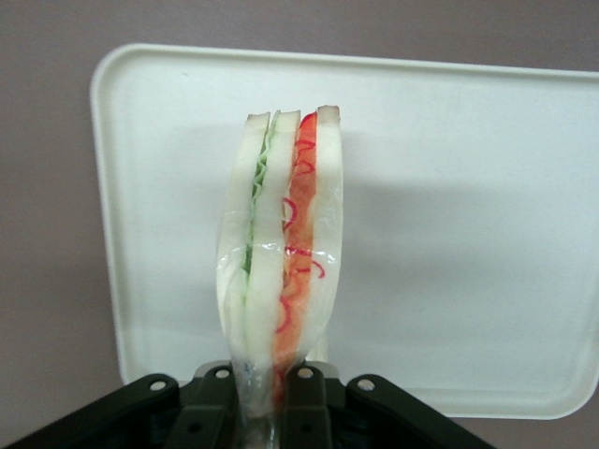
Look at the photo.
Would you say the point at 413,318 or the point at 44,62 is farther from the camera? Answer in a sentence.
Seen from the camera, of the point at 413,318 and the point at 44,62 the further one is the point at 413,318.
Please compute the straight-line distance between the point at 372,200 and the point at 430,254. Answer in a sentence.
distance from the point at 372,200 to the point at 430,254 is roughly 61 mm
Find a wrapped sandwich. Give the pixel, then the depth in mm.
282,253, 128 mm
